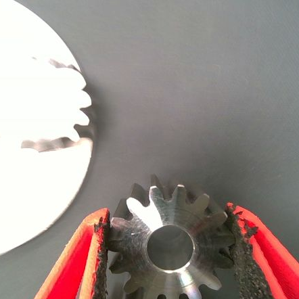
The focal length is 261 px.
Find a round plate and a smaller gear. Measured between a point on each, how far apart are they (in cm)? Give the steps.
Round plate: at (28, 213), depth ≈ 13.8 cm
Smaller gear: at (169, 249), depth ≈ 8.4 cm
Gap in the image plane ≈ 7.1 cm
Depth gap = 13.8 - 8.4 = 5.4 cm
Distance = √(gap in the image plane² + depth gap²) = √(7.1² + 5.4²) = 8.9 cm
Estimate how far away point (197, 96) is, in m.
0.140
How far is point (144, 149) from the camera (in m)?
0.142
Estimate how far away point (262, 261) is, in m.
0.071
